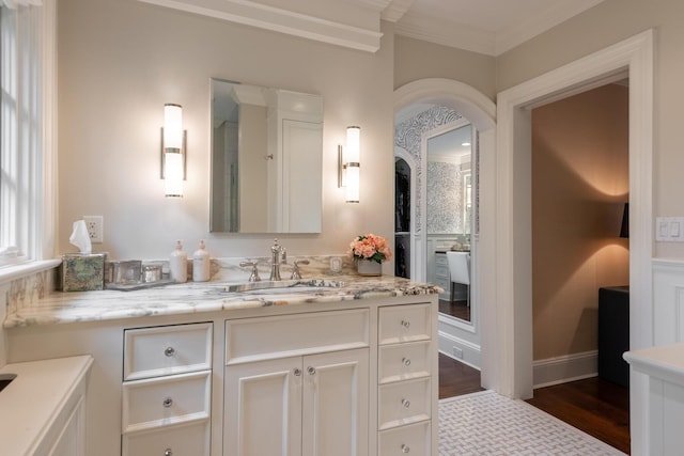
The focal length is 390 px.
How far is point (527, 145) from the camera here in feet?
9.45

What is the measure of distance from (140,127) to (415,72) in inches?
70.5

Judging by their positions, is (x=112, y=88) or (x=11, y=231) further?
(x=112, y=88)

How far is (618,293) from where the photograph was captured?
3.07 meters

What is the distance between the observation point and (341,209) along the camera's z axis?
92.3 inches

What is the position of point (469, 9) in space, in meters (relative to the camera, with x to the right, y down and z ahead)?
(0.83, -1.43, 2.56)

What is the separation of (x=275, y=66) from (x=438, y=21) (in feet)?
4.17

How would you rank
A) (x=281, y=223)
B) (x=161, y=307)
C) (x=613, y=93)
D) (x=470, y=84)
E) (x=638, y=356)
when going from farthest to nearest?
(x=613, y=93)
(x=470, y=84)
(x=281, y=223)
(x=161, y=307)
(x=638, y=356)

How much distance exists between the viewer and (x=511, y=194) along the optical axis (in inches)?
112

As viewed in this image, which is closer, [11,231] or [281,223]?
[11,231]

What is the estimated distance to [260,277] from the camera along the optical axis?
6.88ft

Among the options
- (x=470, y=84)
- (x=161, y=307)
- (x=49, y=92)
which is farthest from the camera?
(x=470, y=84)

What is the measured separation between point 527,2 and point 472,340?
8.86 feet

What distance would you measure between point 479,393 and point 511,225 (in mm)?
1287

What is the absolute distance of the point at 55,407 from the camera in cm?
93

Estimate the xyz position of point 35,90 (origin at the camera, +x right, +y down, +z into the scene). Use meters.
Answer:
(-1.21, -0.55, 1.55)

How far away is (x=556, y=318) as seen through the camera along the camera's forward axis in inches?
127

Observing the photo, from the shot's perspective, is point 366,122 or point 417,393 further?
point 366,122

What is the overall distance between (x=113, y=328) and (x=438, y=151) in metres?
3.62

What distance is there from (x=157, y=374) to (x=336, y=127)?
159 cm

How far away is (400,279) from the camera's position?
2.15 metres

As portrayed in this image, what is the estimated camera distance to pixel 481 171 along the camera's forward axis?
307 centimetres

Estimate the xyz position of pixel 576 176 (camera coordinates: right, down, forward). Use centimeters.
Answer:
(198, -43, 330)
